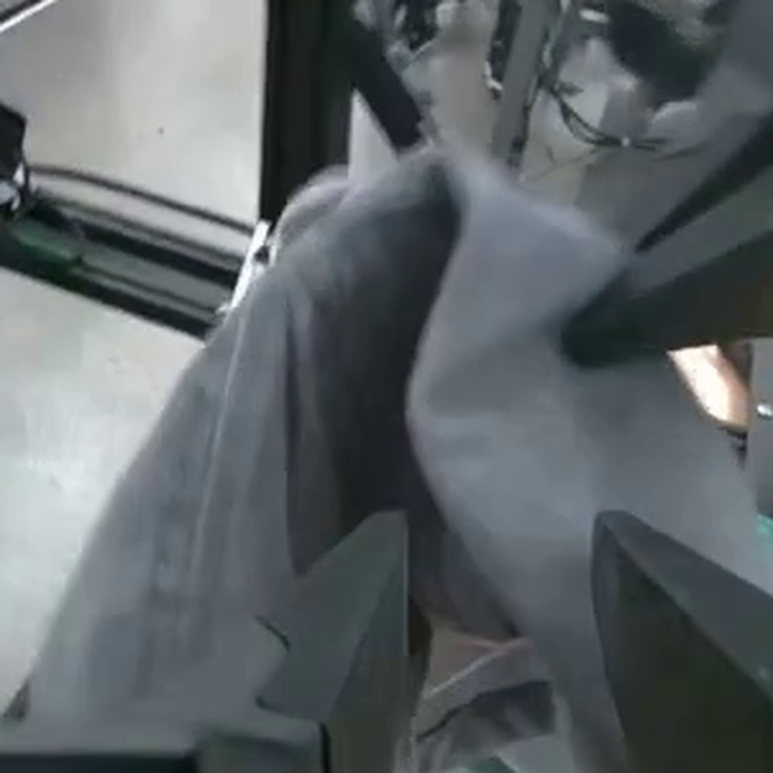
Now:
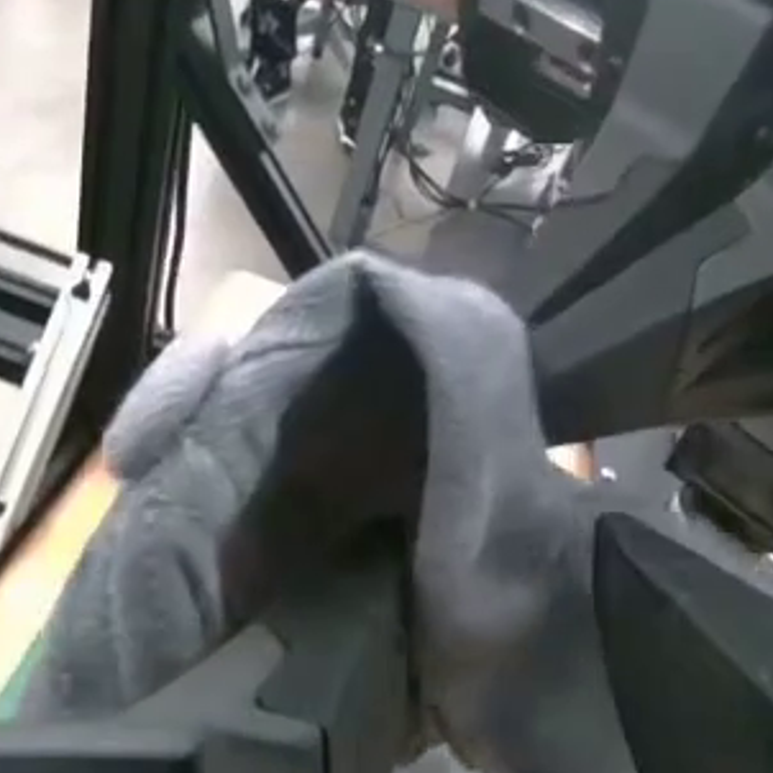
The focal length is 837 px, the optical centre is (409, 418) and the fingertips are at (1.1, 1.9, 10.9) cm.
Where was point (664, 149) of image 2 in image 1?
[753, 106]
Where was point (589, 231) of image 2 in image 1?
[688, 176]
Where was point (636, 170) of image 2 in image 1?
[727, 125]
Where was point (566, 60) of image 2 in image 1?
[689, 25]
